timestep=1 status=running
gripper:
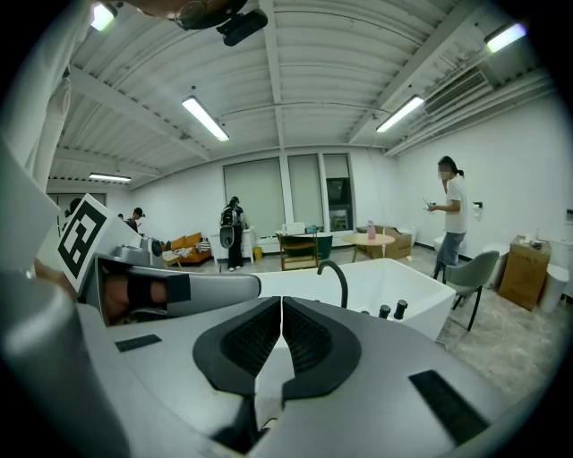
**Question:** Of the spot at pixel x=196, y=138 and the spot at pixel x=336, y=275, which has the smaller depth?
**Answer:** The spot at pixel x=336, y=275

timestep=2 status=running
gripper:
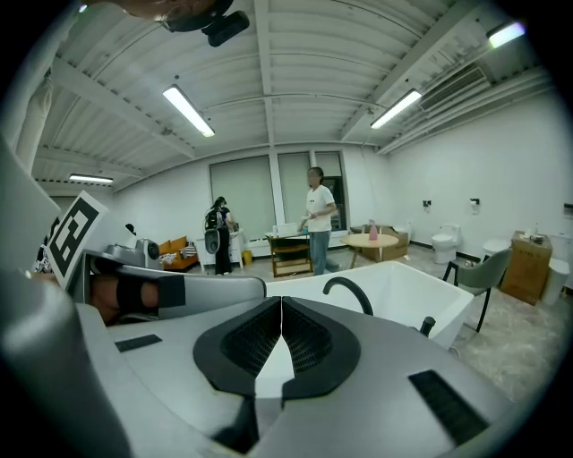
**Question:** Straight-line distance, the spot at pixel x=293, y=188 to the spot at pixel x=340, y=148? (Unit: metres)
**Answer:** Approx. 1.7 metres

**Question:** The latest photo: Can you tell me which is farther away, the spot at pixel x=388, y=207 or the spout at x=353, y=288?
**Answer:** The spot at pixel x=388, y=207

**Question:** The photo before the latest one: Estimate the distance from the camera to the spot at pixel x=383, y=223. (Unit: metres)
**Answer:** Approx. 3.3 metres

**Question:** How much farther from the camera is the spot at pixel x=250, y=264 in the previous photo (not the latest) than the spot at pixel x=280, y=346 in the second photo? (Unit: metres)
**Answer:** 2.1 metres

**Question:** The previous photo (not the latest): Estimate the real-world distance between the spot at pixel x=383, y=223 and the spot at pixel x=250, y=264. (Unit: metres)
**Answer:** Approx. 3.7 metres

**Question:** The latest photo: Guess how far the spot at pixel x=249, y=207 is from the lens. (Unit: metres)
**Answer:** Approx. 3.2 metres

